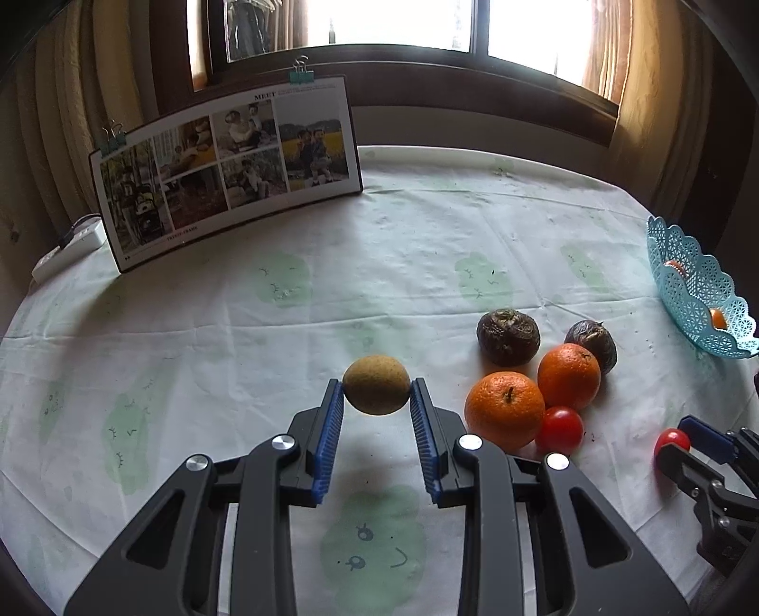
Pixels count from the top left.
Determine the physical width of the small round brown-yellow fruit @ (375, 384). I need it in cm. Format: JSON Answer: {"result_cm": 2.7}
Quick one: depth of the red tomato @ (562, 429) (cm)? Format: JSON Answer: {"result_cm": 11.1}
